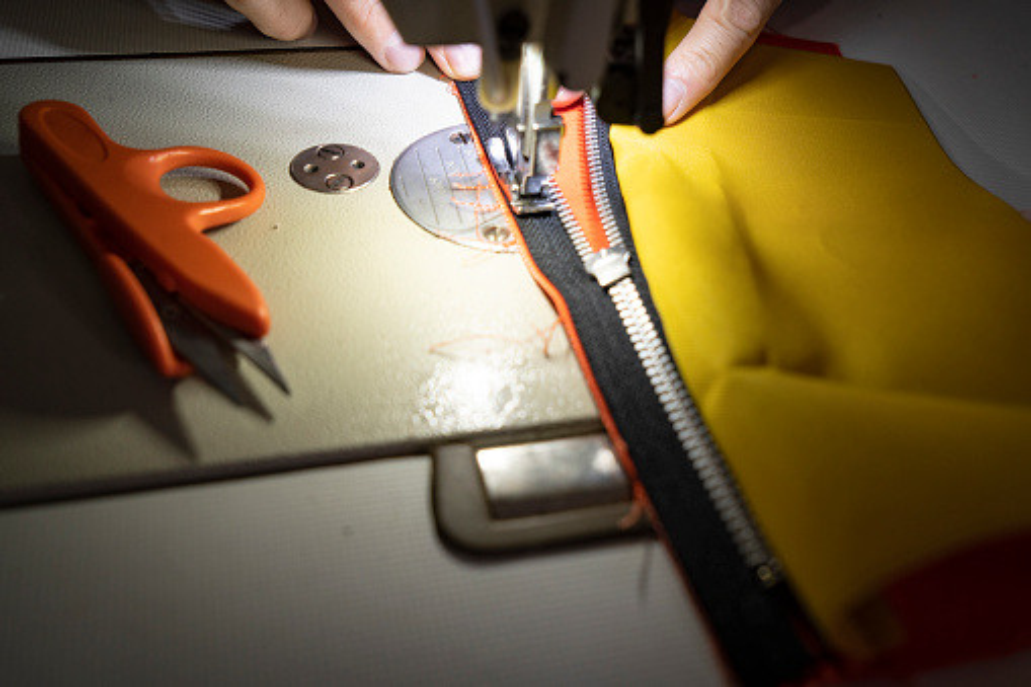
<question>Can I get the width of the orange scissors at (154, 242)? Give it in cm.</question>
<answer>5.1cm</answer>
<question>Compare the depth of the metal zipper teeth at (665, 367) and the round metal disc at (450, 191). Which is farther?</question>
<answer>the round metal disc</answer>
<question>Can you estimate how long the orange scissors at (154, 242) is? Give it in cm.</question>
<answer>10.3cm</answer>
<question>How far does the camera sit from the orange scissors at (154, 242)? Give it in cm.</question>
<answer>23.6cm</answer>
